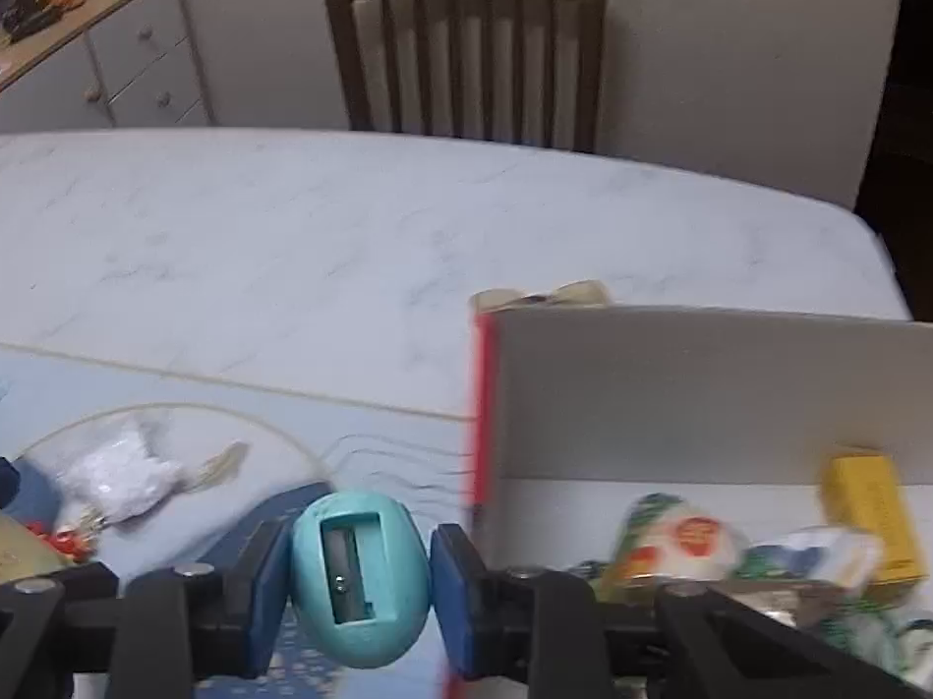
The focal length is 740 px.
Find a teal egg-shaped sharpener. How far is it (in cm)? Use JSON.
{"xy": [360, 565], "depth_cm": 13.1}
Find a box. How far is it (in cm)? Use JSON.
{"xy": [606, 405], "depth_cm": 31.4}
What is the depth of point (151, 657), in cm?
7.3
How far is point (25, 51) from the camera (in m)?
0.94
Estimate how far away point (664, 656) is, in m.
0.08
